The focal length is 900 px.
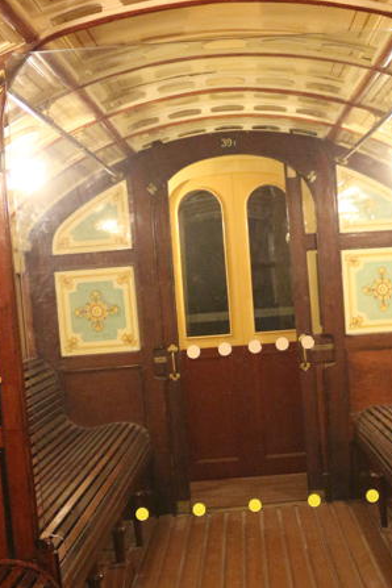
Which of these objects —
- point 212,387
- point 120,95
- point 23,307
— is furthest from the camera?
point 212,387

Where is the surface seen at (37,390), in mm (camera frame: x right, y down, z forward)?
(-901, 557, 5199)

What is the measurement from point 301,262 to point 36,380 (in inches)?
90.1

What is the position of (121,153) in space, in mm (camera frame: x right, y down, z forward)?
(-500, -953, 6431)

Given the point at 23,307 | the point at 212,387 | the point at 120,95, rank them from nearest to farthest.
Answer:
the point at 23,307 → the point at 120,95 → the point at 212,387

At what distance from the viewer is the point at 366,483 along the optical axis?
6.52 m

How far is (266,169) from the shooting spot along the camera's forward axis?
258 inches

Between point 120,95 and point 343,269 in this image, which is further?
point 343,269

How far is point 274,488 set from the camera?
6.38 metres

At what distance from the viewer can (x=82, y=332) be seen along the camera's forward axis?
20.3 ft

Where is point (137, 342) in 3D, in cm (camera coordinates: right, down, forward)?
(-41, 35, 642)

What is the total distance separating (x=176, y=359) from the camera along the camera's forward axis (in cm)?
646

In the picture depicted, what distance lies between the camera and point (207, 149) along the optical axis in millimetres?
6527

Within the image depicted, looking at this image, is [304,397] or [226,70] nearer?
[226,70]

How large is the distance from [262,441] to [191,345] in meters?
0.87

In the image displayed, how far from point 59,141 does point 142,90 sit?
0.57m

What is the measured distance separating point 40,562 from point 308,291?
10.3 ft

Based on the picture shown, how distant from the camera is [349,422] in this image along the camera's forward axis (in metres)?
6.72

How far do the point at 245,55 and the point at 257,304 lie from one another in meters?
1.77

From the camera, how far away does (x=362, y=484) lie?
6.56 metres

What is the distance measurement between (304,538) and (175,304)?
1.89 meters

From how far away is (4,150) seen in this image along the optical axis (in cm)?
399

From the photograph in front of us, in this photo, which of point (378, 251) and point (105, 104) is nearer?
point (105, 104)
